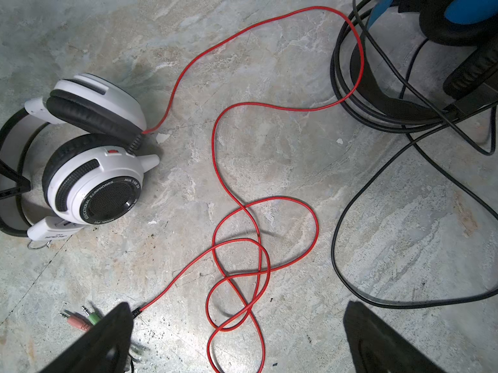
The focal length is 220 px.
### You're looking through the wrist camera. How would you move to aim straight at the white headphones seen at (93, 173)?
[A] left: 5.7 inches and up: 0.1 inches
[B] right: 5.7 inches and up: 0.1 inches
A

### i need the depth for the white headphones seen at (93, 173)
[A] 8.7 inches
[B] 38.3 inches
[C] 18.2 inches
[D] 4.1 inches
A

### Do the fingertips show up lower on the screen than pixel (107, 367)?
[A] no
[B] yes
A

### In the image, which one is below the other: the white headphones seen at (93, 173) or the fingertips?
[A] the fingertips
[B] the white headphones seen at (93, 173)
A

